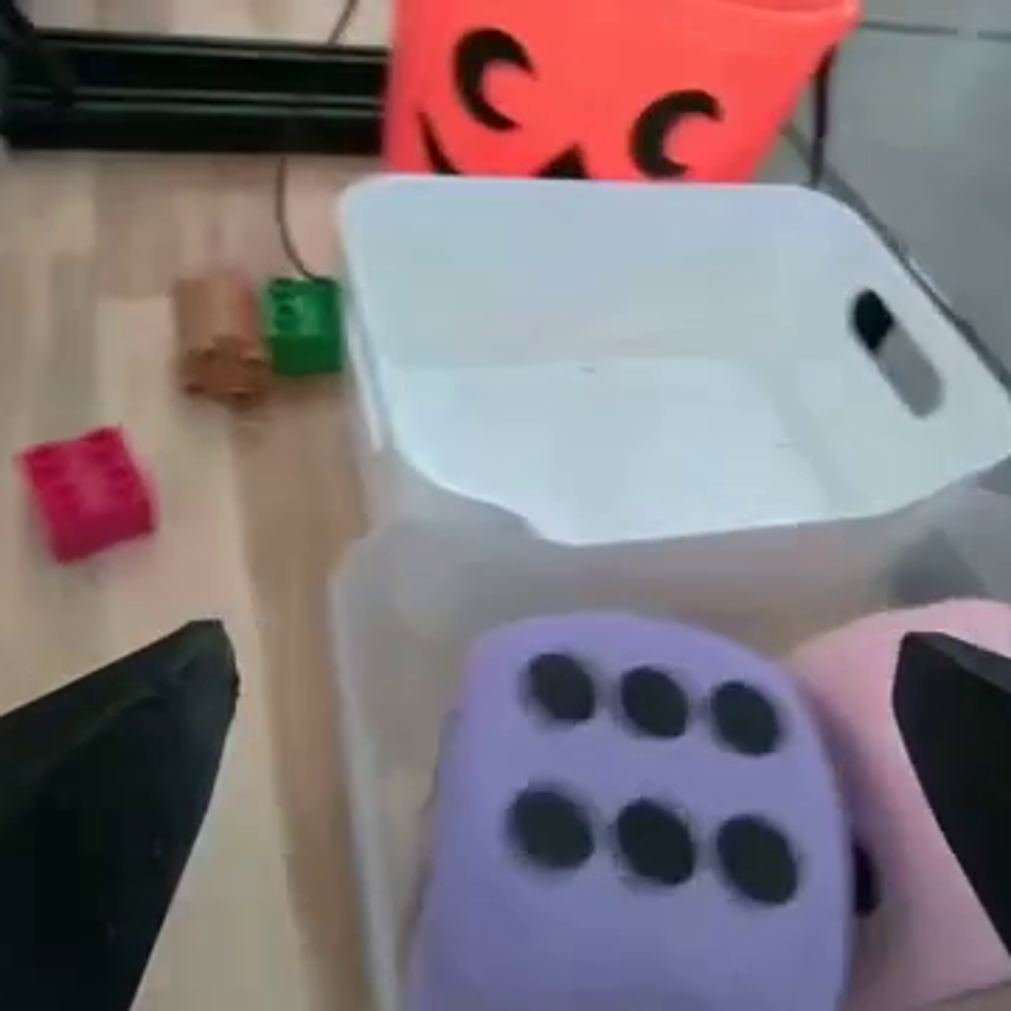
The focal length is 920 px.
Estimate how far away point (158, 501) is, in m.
0.30
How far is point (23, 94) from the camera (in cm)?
40.0
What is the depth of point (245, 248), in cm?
39.5
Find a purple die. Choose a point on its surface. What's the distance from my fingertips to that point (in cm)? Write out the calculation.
Where the fingertips would meet: pixel (573, 665), depth ~ 10.9 cm
Purple die: pixel (638, 818), depth ~ 17.0 cm
Ahead = object depth - fingertip depth = 17.0 - 10.9 = 6.1 cm
Right of the fingertips ~ 1.8 cm
Down from the fingertips ~ 3.9 cm
Straight-line distance = sqrt(ahead**2 + right**2 + down**2) = sqrt(6.1**2 + 1.8**2 + 3.9**2) = 7.5 cm
